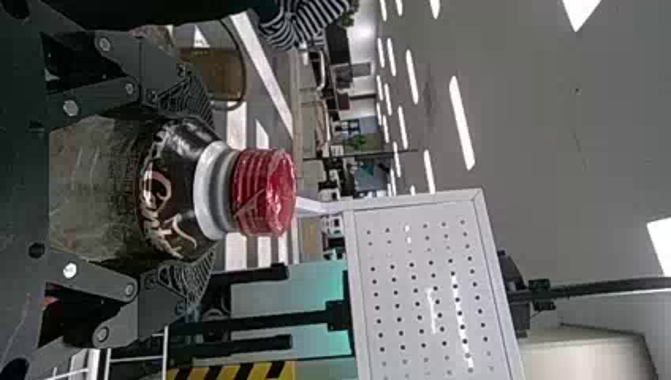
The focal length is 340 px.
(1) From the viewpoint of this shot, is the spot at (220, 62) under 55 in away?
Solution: no
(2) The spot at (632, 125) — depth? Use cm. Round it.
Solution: Somewhere near 199 cm.
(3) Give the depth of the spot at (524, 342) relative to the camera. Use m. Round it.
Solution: It's roughly 1.94 m from the lens.
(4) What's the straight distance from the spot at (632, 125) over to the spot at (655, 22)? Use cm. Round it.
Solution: The distance is about 55 cm.
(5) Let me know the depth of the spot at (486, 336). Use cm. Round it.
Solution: Roughly 41 cm.
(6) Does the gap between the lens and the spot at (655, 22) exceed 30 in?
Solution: yes
